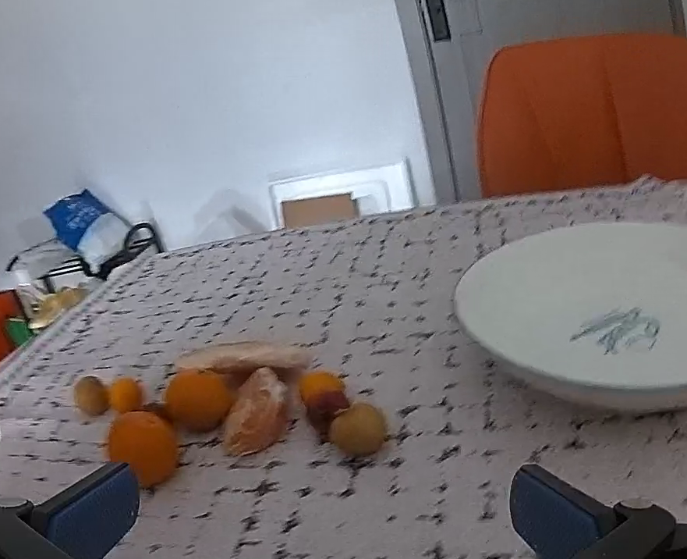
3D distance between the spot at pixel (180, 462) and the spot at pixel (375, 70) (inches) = 63.0
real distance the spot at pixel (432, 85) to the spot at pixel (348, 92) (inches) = 10.3
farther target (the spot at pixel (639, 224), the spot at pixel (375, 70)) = spot at pixel (375, 70)
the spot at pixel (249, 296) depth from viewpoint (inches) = 19.7
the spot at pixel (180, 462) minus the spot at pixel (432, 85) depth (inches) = -54.4
